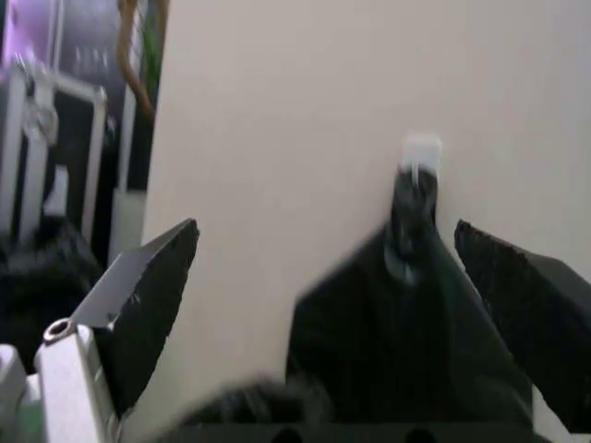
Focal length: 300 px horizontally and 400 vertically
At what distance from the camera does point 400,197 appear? ~39.0 centimeters
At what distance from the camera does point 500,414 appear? ~32.7 centimeters
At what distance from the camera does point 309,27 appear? ~51.2 centimeters
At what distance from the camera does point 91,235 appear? ~102.8 centimeters
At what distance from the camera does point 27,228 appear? ~87.1 centimeters
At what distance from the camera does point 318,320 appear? ~44.8 centimeters
